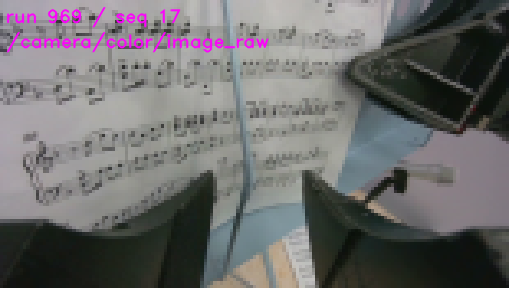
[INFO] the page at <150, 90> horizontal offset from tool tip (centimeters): left: 5
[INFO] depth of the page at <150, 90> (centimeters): 11
